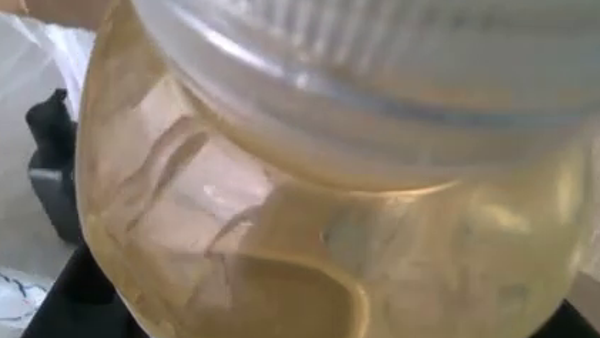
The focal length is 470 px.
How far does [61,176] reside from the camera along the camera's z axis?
13.21 inches

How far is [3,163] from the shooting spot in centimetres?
42.1

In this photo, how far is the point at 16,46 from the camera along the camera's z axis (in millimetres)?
399

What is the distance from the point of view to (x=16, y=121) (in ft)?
1.372

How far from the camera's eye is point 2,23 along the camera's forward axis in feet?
1.270

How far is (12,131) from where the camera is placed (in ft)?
1.378

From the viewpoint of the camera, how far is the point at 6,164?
0.422m
